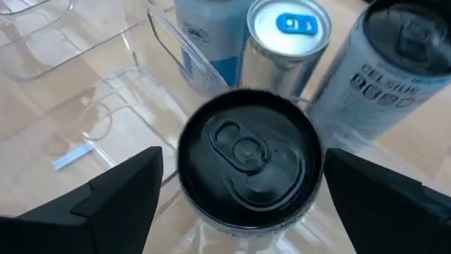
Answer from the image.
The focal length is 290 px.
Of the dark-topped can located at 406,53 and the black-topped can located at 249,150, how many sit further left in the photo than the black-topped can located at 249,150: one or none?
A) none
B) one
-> A) none
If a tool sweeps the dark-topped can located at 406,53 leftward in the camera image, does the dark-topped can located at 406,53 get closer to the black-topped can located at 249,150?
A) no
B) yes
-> B) yes
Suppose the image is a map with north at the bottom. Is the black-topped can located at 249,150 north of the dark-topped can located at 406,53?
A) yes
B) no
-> A) yes
